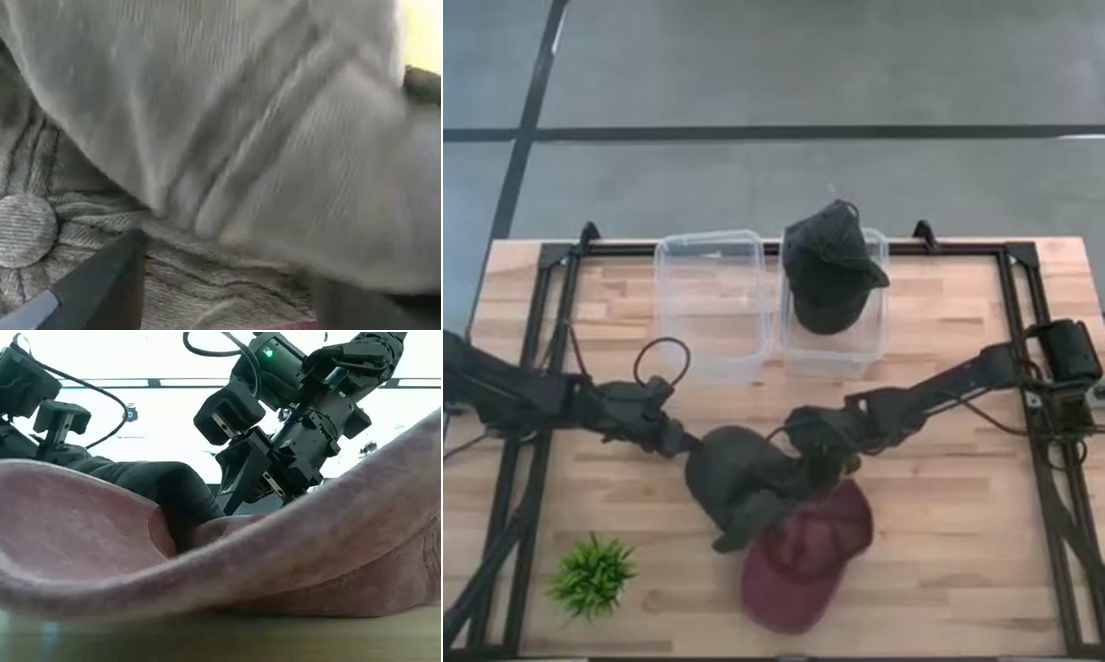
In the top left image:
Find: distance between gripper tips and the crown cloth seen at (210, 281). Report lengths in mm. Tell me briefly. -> approx 14 millimeters
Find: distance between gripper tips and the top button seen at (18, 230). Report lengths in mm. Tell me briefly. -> approx 52 millimeters
